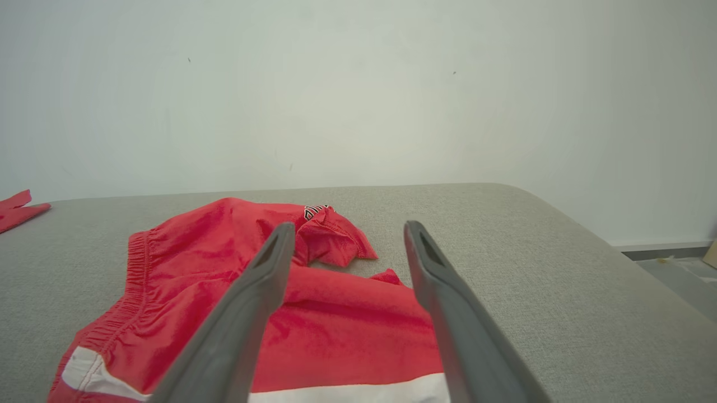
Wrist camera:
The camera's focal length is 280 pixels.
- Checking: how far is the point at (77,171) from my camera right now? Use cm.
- 67.0 centimeters.
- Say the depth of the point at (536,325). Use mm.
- 236 millimeters.
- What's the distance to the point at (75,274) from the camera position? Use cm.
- 29.0 centimeters.
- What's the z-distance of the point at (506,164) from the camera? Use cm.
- 68.9 centimeters.
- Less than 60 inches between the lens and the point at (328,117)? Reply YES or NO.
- YES.
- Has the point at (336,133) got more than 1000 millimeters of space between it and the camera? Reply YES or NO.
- NO.
